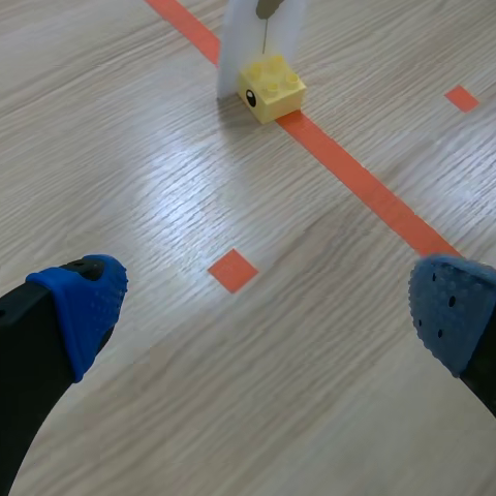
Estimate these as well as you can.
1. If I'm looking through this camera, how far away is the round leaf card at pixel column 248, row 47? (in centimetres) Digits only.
24.2
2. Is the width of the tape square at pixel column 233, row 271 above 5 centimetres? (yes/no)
no
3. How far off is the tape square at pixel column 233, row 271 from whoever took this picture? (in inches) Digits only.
8.9
